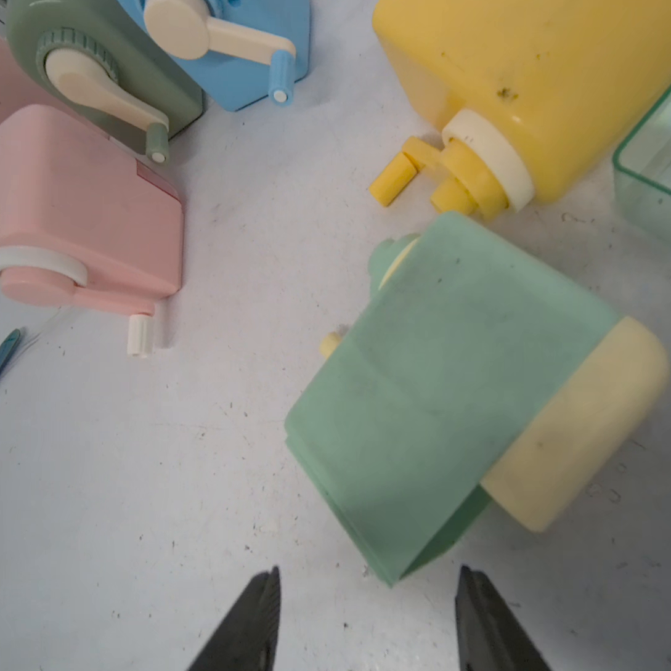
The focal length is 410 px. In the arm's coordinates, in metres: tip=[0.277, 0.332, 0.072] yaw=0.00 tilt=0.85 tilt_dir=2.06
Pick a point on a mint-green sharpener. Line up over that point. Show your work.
Mint-green sharpener: at (440, 384)
Spot straight below the gripper: (445, 556)
Gap right in the picture ≈ 0.019 m
Gap up in the picture ≈ 0.044 m
Picture right, in the arm's axes = (cos(yaw), sin(yaw)) = (cos(0.00), sin(0.00)) = (1.000, 0.000)
Picture up, in the arm's axes = (-sin(yaw), cos(yaw)) = (0.000, 1.000)
Move = gap right × picture right + gap up × picture up = 0.019 × (1.000, 0.000) + 0.044 × (0.000, 1.000) = (0.019, 0.044) m
Goal = tip + move = (0.277, 0.332) + (0.019, 0.044) = (0.296, 0.376) m
Length of the move = √(0.019² + 0.044²) = 0.048 m
Lined up before moving (within 0.02 m)? 0.048 ≥ 0.02, so no
